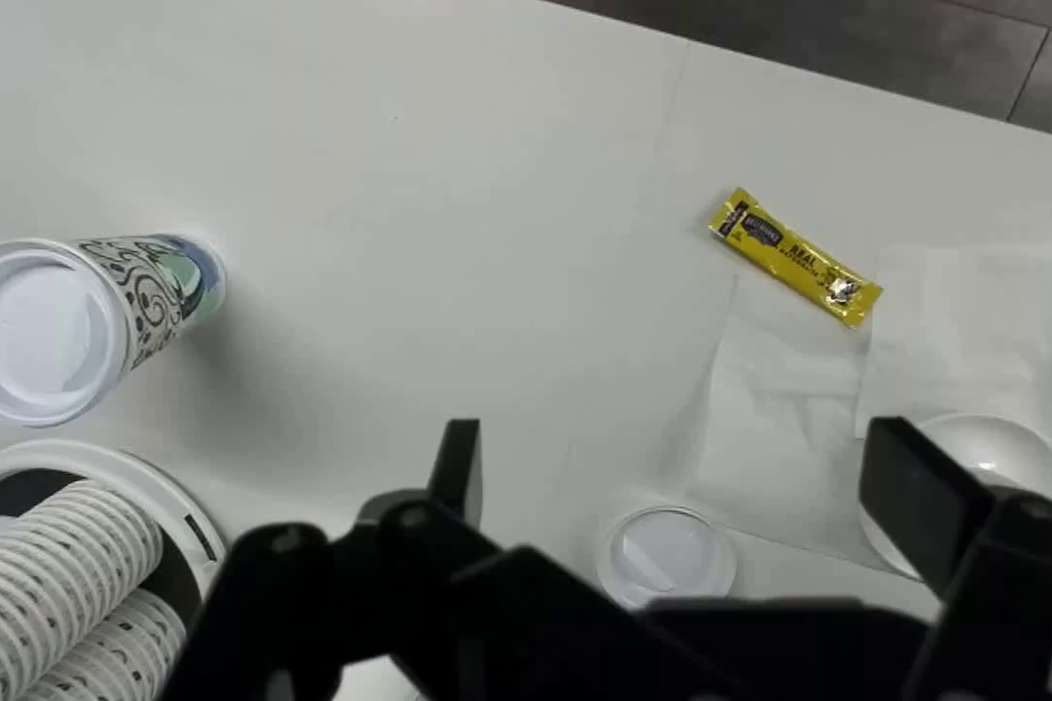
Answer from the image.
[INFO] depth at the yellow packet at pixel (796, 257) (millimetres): 414
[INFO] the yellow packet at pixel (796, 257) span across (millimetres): 26
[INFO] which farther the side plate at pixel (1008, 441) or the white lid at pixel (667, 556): white lid
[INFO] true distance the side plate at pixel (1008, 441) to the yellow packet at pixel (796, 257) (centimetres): 17.1
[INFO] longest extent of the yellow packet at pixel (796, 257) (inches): 4.3
